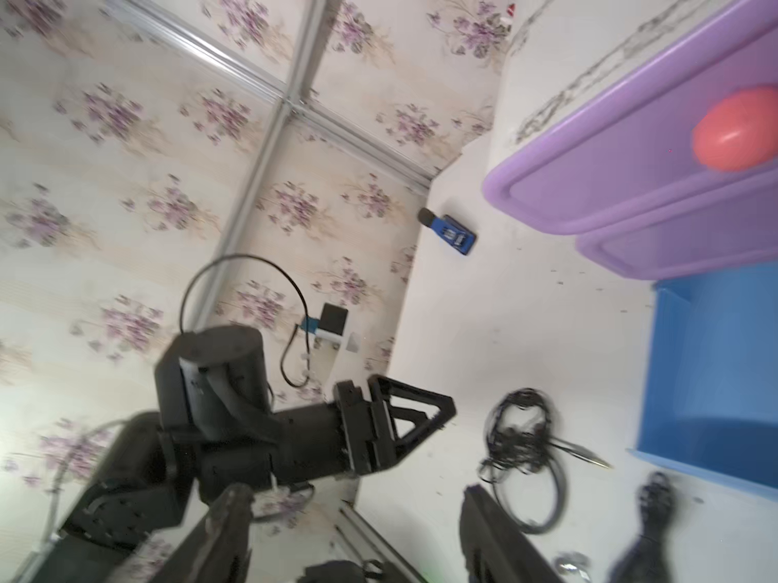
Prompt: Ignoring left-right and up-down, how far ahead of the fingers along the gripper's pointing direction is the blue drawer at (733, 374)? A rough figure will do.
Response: Approximately 13cm.

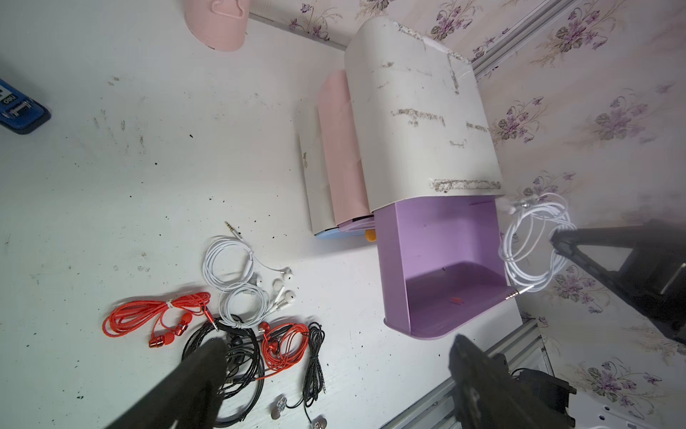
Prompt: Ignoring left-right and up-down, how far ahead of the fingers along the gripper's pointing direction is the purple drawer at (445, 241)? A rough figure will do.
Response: Approximately 22cm.

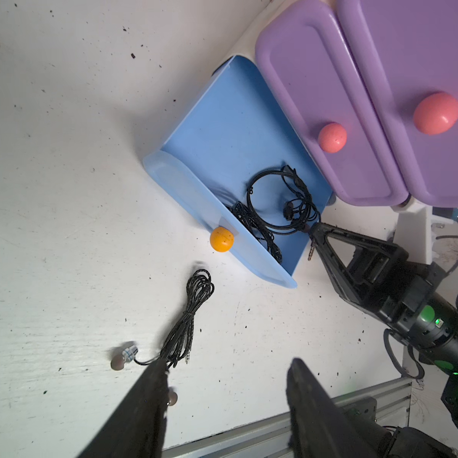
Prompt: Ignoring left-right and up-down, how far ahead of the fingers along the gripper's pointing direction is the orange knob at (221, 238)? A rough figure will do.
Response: Approximately 14cm.

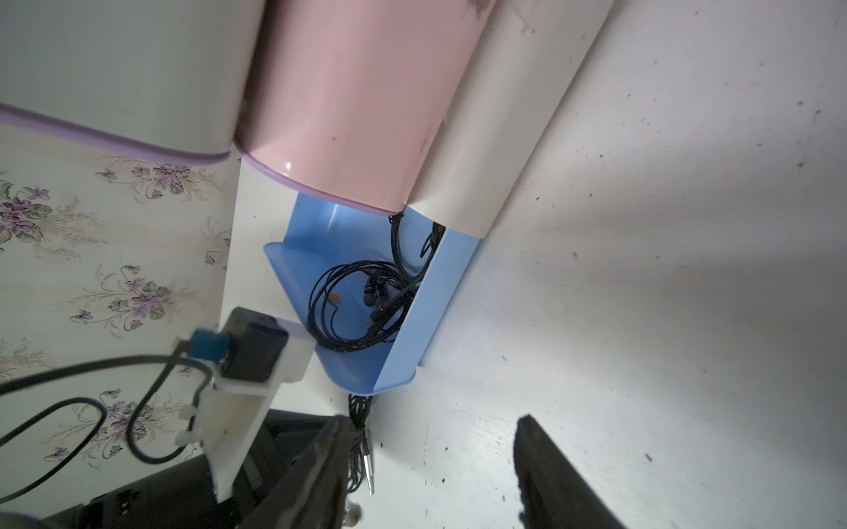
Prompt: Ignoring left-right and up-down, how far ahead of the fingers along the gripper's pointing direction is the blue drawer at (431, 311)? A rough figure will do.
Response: Approximately 10cm.

